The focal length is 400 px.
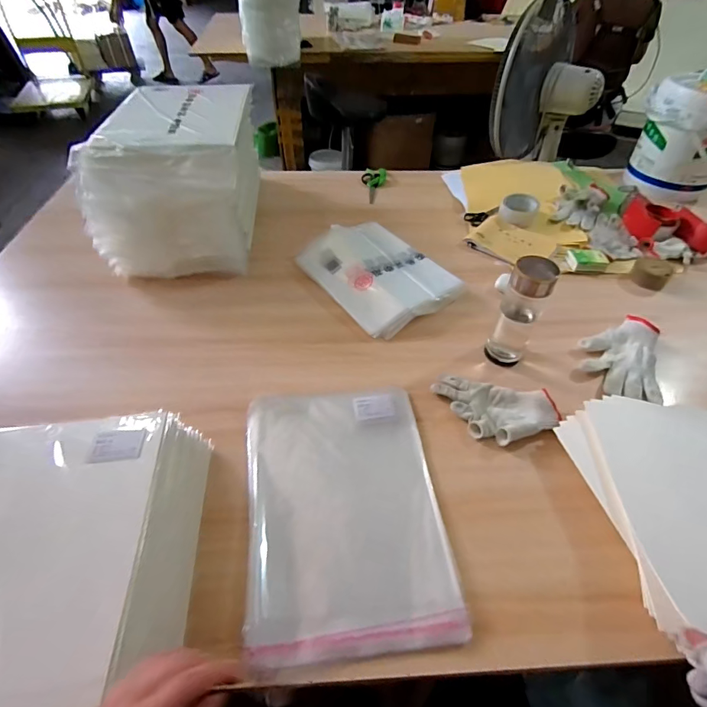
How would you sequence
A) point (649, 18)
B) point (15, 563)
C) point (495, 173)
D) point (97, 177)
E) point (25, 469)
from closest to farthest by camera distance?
1. point (15, 563)
2. point (25, 469)
3. point (97, 177)
4. point (495, 173)
5. point (649, 18)

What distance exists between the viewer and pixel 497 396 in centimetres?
64.8

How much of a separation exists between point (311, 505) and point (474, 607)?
225 mm

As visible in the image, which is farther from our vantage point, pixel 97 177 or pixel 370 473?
pixel 97 177

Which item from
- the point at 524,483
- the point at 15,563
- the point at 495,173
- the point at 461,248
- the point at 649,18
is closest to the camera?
the point at 15,563

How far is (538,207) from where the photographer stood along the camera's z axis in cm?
100.4

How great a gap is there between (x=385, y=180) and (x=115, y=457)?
101.2 cm

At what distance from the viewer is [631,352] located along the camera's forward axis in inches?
27.88

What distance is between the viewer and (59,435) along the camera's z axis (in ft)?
1.575

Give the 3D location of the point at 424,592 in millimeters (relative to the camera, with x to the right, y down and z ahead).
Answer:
(82, 274, 460)

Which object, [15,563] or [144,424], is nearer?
[15,563]

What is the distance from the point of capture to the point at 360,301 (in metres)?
0.792

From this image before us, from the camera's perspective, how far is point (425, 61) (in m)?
2.257

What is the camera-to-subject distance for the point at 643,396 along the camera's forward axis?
665mm

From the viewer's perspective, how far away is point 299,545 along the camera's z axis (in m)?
0.489

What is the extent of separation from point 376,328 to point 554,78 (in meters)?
0.990

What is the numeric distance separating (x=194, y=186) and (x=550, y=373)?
0.730 meters

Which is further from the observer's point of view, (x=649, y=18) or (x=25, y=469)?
(x=649, y=18)

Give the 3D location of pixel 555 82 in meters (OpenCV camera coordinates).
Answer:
(0.578, -0.776, 1.147)

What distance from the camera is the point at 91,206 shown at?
0.735 metres

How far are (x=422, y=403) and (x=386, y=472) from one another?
142 mm

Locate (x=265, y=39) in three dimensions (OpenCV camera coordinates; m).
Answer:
(-0.449, -1.607, 2.048)

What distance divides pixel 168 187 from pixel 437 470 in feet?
2.212
